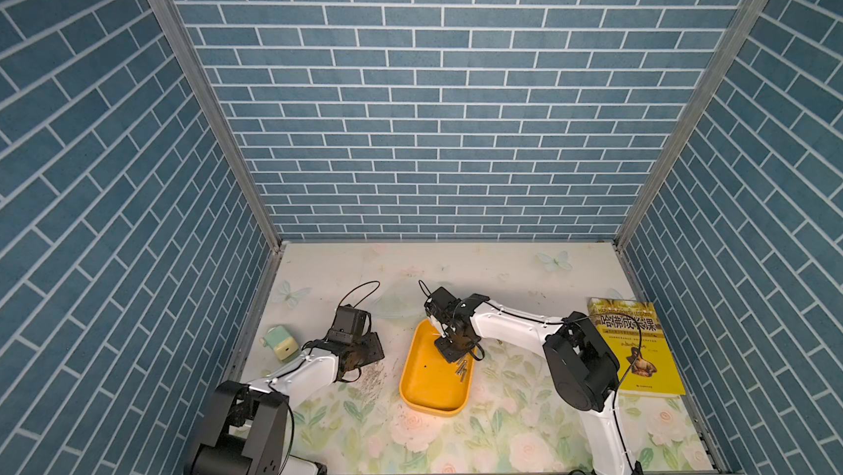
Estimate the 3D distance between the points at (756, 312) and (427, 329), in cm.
71.4
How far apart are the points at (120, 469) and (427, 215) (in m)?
0.932
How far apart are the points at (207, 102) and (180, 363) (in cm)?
61.6
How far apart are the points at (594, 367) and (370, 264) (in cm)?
77.6
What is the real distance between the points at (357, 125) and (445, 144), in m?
0.239
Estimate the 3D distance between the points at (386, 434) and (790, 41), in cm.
113.1
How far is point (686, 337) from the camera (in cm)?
96.3
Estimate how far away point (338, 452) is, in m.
0.814
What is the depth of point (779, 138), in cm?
69.5
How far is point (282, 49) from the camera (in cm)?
81.5
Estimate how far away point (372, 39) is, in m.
0.799
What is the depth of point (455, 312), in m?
0.720
